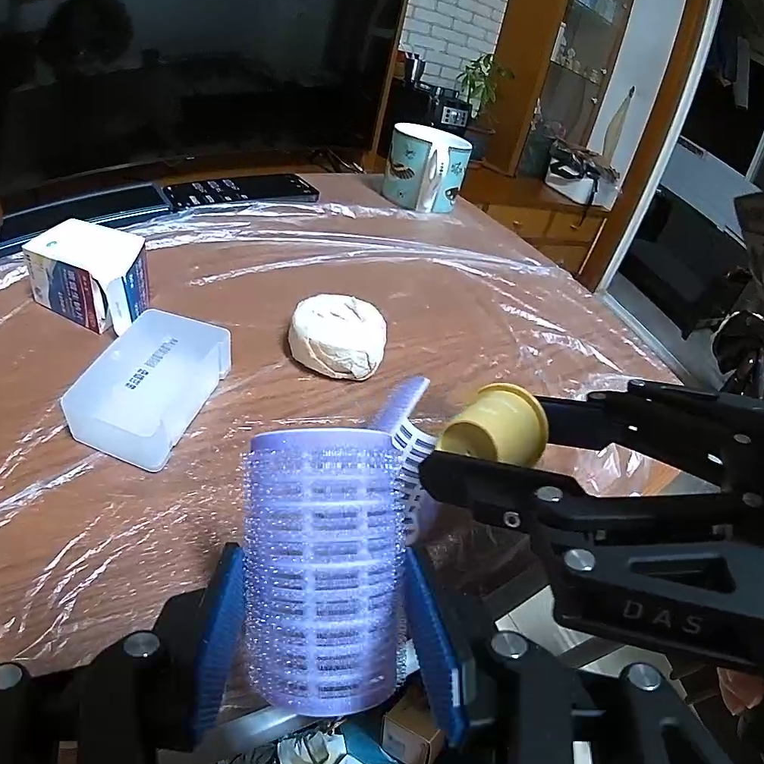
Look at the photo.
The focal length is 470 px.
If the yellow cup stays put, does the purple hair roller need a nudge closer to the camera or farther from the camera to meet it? Farther.
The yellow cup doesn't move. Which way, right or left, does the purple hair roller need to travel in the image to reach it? Right.
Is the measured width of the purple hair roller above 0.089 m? No.
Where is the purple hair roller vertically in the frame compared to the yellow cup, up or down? Down.
